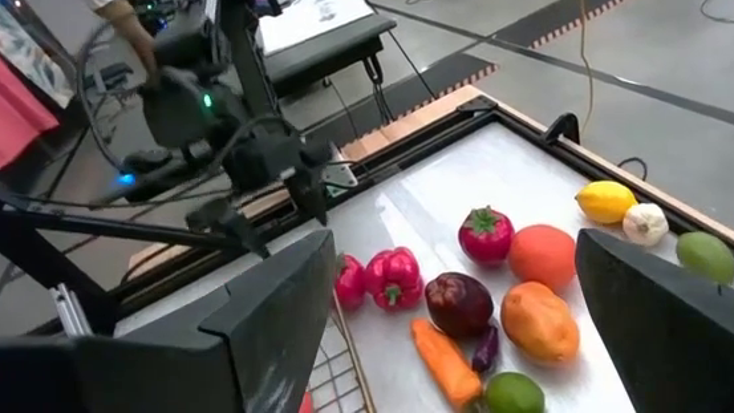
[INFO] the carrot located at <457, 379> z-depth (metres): 0.42
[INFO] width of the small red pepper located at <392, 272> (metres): 0.07
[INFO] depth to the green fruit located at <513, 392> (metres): 0.39
